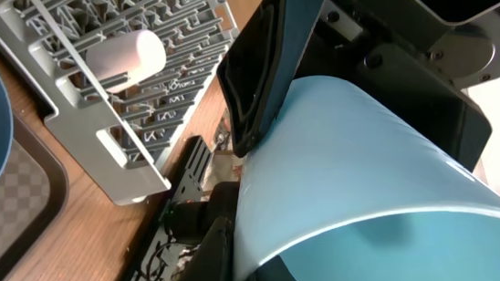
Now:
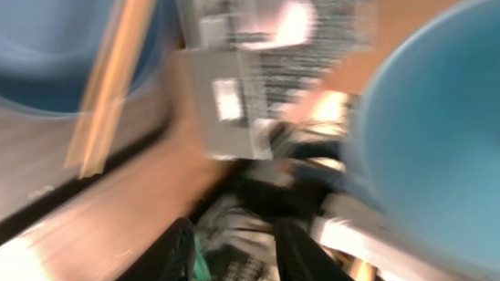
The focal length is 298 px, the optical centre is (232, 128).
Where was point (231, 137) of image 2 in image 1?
[137, 177]
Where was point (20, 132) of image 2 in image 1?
out of view
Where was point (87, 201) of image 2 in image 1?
out of view
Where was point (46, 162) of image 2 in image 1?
out of view
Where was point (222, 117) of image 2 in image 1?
[120, 162]
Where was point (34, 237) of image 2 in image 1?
out of view
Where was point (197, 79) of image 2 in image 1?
[80, 136]
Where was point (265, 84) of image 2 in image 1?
[162, 109]
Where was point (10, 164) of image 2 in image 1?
out of view
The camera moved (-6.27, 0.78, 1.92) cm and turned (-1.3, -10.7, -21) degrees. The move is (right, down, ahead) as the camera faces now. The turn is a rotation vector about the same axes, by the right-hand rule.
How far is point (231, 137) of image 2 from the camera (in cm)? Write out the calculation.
In image 1: (137, 177)
Lens distortion: small
Without the rotation = (137, 177) rotated by (1.3, 10.7, 21) degrees = (185, 142)
Shift in x = 185 − 231 = -46 px
Pixels from centre = 185 − 232 = -47 px
Depth = (focal length × move right − pixels from centre × move ahead) ÷ shift = (298 × (-6.27) − (-47) × 1.92) ÷ (-46) = (-1868.46 − (-90.24)) ÷ (-46) = -1778.22 ÷ (-46) = 38.7 cm
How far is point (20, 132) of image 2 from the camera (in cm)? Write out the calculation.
In image 1: out of view, so can't triangulate
Depth ≈ 24.0 cm
